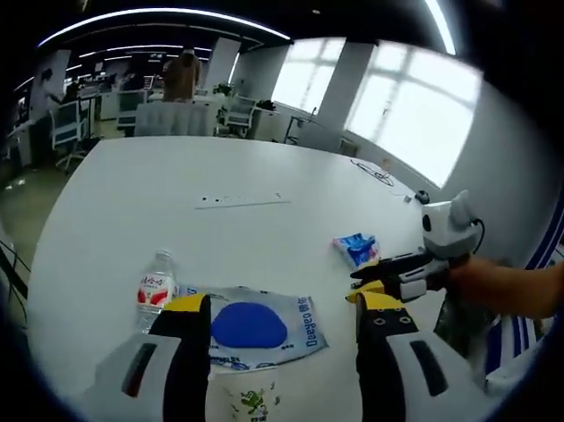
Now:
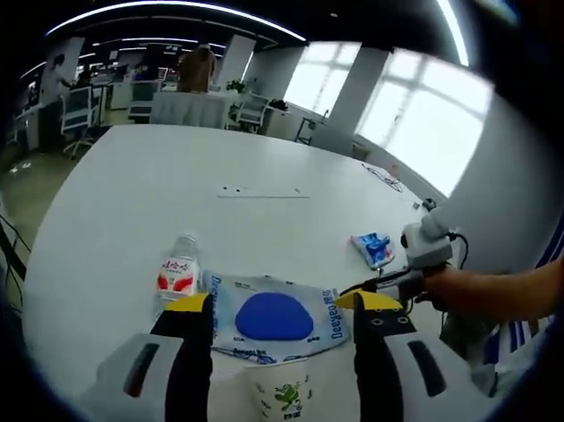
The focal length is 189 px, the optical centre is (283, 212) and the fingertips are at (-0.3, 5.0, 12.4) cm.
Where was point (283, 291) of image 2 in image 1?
[257, 300]
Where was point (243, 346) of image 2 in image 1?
[218, 353]
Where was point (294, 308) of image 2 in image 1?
[268, 316]
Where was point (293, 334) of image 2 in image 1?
[266, 342]
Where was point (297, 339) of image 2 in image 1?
[271, 346]
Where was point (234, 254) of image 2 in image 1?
[210, 265]
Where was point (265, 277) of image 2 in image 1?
[239, 288]
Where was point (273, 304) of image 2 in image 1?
[247, 313]
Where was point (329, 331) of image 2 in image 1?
[303, 338]
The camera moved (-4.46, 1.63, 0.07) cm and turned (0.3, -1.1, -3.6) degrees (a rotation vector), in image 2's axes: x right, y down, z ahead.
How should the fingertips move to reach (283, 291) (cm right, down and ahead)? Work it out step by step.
Match in image 1: (257, 300)
Lens distortion: too large to triangulate
Depth by eye ~ 27.4 cm
Right of the camera ~ -0.1 cm
Down from the camera ~ 12.1 cm
Offset = (right, down, depth) - fingertips = (-0.1, 12.1, 27.4) - (-0.3, 5.0, 12.4) = (0.2, 7.1, 15.0) cm
Between the fingers? no
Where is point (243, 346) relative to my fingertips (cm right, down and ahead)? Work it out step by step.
Match in image 1: (218, 353)
Lens distortion: too large to triangulate
Depth by eye ~ 18.5 cm
Right of the camera ~ -4.9 cm
Down from the camera ~ 16.4 cm
Offset = (right, down, depth) - fingertips = (-4.9, 16.4, 18.5) - (-0.3, 5.0, 12.4) = (-4.6, 11.4, 6.1) cm
Between the fingers? no
